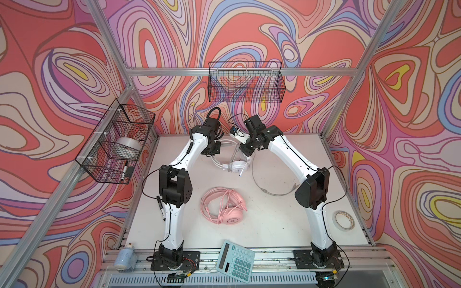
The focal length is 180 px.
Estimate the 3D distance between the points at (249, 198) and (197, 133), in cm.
46.9
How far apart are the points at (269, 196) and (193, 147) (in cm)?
53.4
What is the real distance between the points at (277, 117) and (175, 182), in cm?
85.3
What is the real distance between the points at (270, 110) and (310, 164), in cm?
65.7
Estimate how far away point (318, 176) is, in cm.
59.5
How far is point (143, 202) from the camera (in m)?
0.919
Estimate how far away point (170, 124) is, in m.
1.212
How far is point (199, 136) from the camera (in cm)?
66.4
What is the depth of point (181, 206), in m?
0.585
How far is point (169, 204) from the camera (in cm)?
58.1
